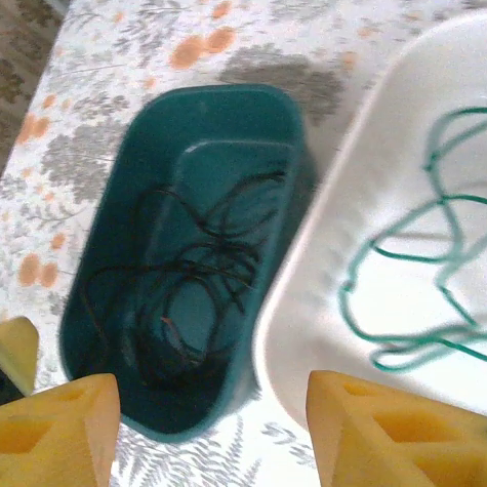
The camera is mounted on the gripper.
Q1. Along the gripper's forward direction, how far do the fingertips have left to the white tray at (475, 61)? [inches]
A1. I'd say 7 inches.

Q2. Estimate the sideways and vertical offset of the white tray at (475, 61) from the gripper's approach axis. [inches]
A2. You'd move 6 inches to the right and 3 inches up.

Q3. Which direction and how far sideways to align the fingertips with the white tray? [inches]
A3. Should be 6 inches to the right.

